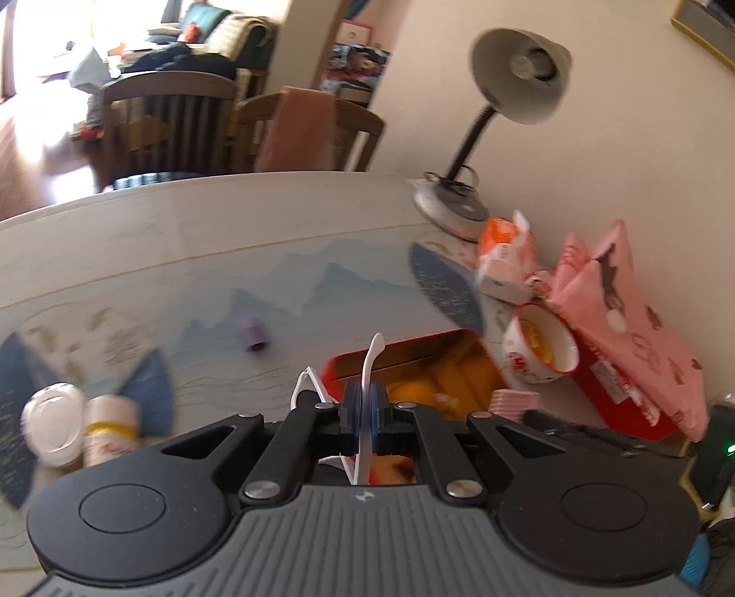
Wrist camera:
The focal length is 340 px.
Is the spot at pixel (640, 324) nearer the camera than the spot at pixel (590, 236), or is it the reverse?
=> The closer one is the spot at pixel (640, 324).
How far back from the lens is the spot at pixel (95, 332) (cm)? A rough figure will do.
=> Approximately 27cm.
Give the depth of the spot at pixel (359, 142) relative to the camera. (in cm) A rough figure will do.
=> Estimated at 102cm.
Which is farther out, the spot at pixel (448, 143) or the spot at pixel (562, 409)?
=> The spot at pixel (448, 143) lies farther out.
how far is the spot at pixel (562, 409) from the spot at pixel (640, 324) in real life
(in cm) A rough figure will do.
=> It comes to 19cm.
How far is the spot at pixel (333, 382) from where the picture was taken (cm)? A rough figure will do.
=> Its depth is about 27cm.
